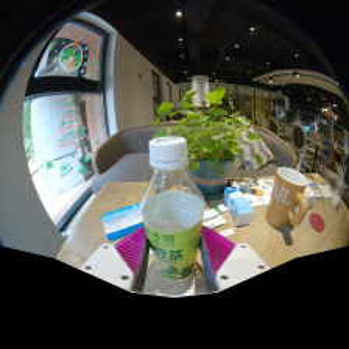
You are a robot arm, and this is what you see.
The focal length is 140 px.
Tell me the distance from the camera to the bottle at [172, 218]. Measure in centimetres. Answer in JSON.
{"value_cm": 9.4}
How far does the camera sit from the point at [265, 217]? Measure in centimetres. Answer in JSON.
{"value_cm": 28.1}
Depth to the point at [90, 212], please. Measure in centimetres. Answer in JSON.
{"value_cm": 33.6}
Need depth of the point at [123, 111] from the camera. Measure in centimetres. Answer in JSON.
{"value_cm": 162.6}
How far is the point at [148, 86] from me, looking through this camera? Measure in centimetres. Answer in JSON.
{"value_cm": 262.8}
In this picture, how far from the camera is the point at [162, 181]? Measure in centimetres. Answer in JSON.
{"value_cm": 9.8}
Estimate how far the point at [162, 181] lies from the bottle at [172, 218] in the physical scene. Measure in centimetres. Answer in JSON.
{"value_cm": 2.8}
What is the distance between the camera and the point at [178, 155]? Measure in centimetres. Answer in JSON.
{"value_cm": 9.1}
